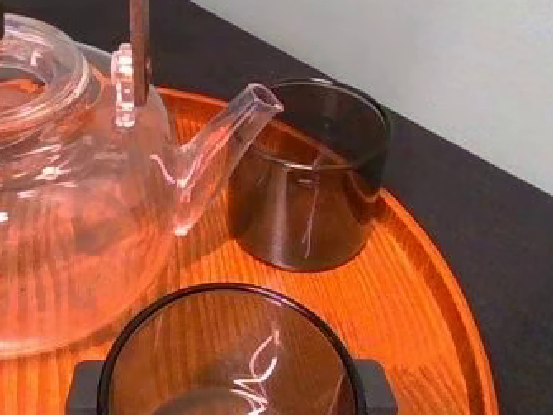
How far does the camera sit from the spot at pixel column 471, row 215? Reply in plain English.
Somewhere near 0.339 meters.
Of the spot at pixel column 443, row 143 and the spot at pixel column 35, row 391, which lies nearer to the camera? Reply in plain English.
That would be the spot at pixel column 35, row 391.
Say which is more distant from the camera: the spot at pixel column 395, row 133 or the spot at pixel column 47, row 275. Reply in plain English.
Farther: the spot at pixel column 395, row 133
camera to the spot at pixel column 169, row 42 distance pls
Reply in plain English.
0.464 meters from the camera.
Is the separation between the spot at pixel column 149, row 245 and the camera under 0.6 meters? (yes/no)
yes
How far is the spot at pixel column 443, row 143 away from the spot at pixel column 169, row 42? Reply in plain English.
Somewhere around 0.207 meters.
